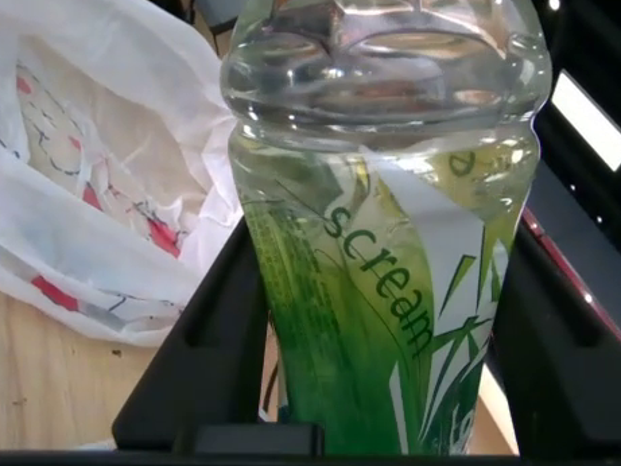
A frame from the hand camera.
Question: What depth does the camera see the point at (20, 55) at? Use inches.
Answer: 12.3 inches.

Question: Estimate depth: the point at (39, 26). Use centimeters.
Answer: 31.0 centimeters.

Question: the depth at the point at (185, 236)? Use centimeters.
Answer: 38.9 centimeters.

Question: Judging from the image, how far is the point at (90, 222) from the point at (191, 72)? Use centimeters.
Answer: 22.0 centimeters.

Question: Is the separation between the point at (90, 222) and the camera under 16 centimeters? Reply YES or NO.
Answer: NO.

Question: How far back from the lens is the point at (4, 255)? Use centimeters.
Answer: 19.6 centimeters.

